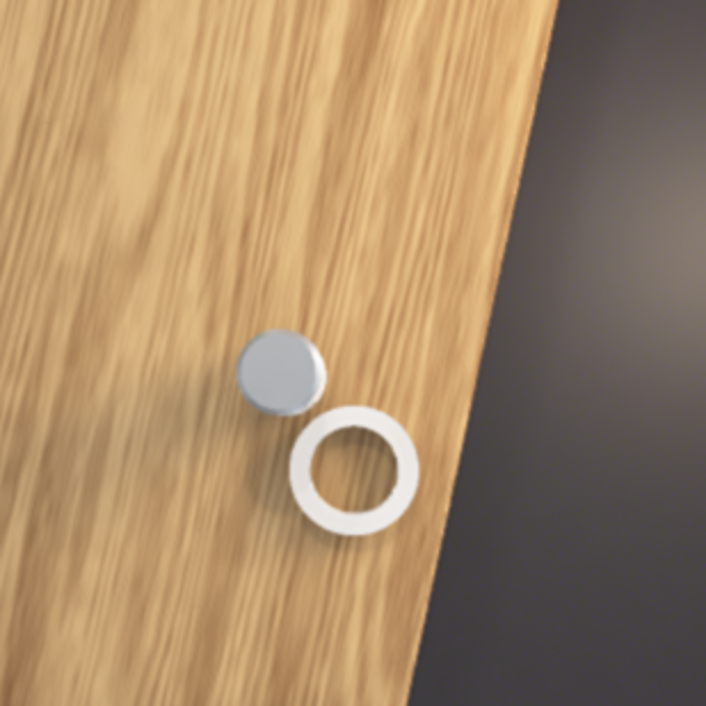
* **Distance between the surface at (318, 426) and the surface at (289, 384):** 4.1 inches
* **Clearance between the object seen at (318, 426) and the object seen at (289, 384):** 0.4 inches
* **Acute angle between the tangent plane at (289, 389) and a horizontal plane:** 0 degrees
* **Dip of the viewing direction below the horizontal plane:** 87 degrees
